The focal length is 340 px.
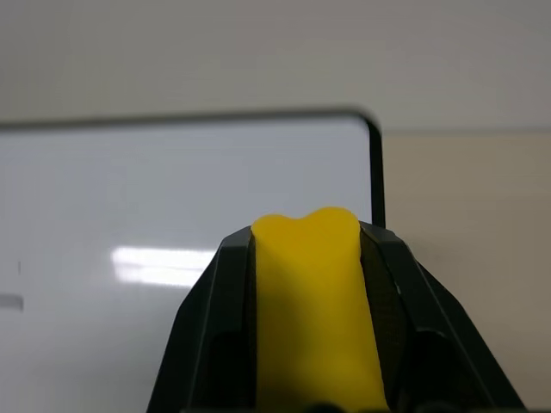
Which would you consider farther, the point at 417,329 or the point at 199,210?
the point at 199,210

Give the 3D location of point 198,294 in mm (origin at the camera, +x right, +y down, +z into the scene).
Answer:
(-15, 18, 69)

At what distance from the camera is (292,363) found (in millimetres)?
79

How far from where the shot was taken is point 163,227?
0.492 ft

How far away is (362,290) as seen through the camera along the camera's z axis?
3.36 inches

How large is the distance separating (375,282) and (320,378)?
0.083 ft

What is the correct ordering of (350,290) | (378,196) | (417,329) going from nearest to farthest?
(417,329) → (350,290) → (378,196)

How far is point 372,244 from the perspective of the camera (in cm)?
8.2

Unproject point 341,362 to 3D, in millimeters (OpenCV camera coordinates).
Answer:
(16, 36, 78)

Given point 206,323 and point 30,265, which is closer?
point 206,323

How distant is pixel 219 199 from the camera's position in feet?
0.490

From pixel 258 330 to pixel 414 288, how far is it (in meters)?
0.038

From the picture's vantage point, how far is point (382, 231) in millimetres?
91

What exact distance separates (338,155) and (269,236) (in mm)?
66

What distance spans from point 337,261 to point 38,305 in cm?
13.7

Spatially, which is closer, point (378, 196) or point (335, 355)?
point (335, 355)

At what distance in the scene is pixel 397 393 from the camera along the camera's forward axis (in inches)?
2.64

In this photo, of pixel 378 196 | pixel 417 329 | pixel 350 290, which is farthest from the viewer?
pixel 378 196

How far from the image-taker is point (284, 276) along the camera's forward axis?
0.086 m

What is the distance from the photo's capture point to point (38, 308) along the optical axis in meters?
0.147

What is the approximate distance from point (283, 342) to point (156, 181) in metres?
0.105

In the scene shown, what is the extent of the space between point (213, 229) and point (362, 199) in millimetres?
63

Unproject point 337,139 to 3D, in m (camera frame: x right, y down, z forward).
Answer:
(0.028, -0.028, 0.145)
